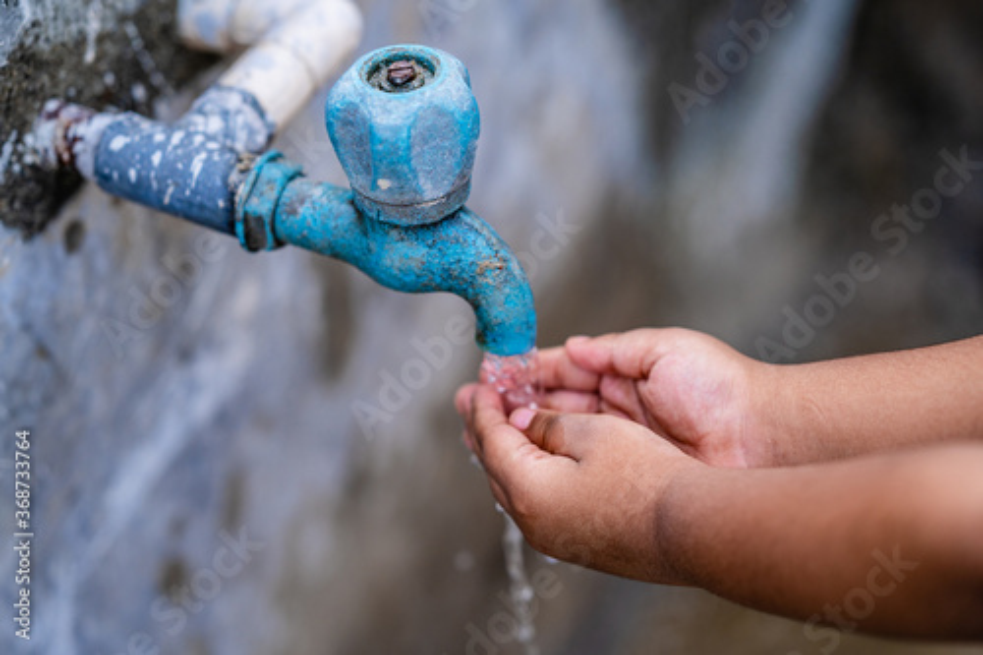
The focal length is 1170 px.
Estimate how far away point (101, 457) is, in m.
0.413
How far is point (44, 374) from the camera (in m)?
0.379
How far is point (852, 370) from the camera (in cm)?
35.9
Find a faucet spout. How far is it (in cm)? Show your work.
Position in the image: (405, 252)
Endpoints: (252, 185), (535, 313)
Size in pixels = sqrt((535 - 252)^2 + (313 - 185)^2) = 311 px
Physical size: about 8.8 cm
Depth = focal length * physical size / size in pixels = 1170 * 8.8 / 311 = 33.1 cm
